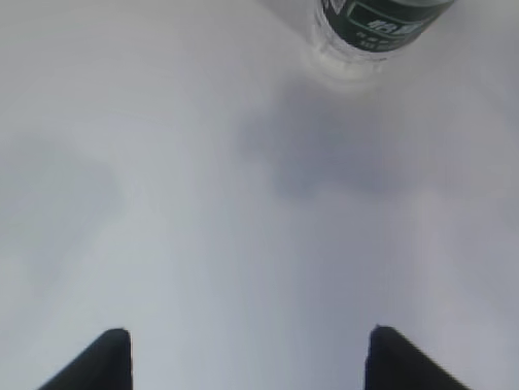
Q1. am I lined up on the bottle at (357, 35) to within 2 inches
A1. no

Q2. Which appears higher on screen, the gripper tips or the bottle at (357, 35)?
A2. the bottle at (357, 35)

